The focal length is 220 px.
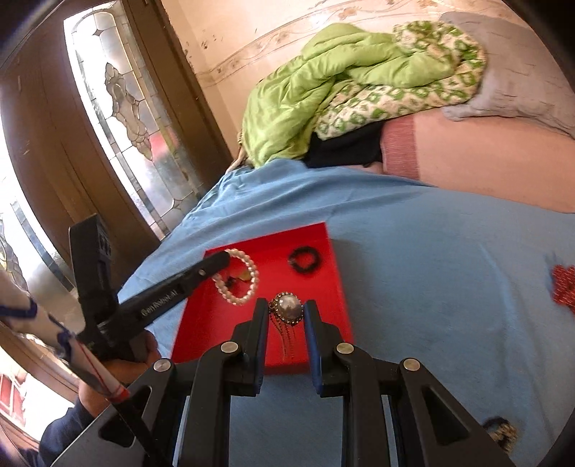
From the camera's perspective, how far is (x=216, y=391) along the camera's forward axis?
0.054 m

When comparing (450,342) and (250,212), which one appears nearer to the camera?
(450,342)

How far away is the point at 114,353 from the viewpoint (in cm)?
11.8

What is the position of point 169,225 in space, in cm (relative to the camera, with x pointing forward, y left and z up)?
(97.4, 55.9, 10.6)

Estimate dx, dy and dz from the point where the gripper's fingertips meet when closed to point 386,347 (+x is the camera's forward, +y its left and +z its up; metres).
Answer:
(0.084, -0.116, -0.077)

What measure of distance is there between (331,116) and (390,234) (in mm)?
394

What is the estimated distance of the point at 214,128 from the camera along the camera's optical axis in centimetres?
102.3

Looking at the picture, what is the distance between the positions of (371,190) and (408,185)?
97 millimetres

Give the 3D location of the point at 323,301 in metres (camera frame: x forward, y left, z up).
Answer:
(0.293, -0.054, -0.074)

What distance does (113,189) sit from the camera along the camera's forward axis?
71.0 cm

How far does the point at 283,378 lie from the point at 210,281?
23.2cm

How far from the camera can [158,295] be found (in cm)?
14.1

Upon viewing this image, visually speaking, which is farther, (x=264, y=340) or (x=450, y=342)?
(x=450, y=342)

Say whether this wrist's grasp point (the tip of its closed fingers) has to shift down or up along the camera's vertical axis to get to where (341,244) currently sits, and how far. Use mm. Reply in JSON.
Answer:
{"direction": "up", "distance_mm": 42}

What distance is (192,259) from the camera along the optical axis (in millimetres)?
460

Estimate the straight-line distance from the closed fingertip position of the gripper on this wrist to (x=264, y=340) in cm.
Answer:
4.3

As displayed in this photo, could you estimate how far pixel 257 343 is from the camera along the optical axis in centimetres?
8.1

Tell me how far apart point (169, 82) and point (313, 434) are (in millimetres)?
1320

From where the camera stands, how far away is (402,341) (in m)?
0.210

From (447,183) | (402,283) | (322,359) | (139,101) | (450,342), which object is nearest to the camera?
(322,359)

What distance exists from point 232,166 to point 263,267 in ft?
1.913

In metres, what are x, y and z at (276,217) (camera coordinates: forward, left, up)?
(0.472, 0.015, 0.064)

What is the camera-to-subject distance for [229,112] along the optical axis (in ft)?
3.435

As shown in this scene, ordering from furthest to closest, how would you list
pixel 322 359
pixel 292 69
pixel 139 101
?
pixel 139 101 → pixel 292 69 → pixel 322 359

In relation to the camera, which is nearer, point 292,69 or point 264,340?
point 264,340

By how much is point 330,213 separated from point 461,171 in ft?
1.129

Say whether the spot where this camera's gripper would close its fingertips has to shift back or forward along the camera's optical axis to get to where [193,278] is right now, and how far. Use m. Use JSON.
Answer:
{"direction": "forward", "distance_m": 0.056}
